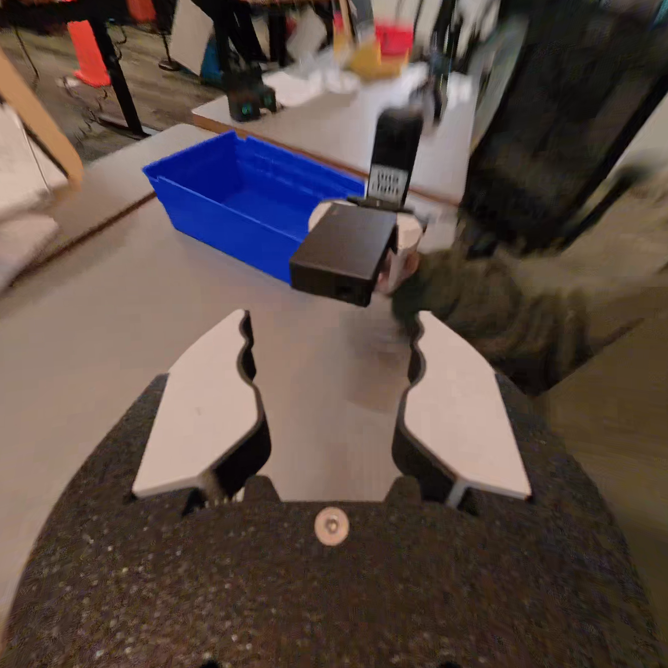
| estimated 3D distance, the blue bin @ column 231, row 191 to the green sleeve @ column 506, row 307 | 0.556 m |
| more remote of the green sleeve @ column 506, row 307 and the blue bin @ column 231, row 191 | the blue bin |
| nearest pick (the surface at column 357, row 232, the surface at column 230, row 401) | the surface at column 230, row 401 |
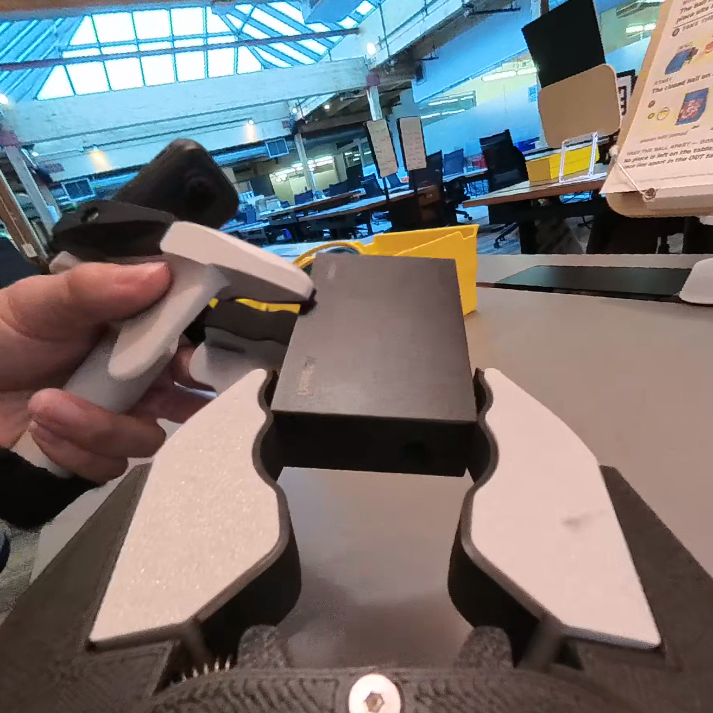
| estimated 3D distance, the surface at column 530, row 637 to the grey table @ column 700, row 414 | 0.275 m |
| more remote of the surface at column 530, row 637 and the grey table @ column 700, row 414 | the grey table @ column 700, row 414 |
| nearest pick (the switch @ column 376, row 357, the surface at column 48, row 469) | the switch @ column 376, row 357 |
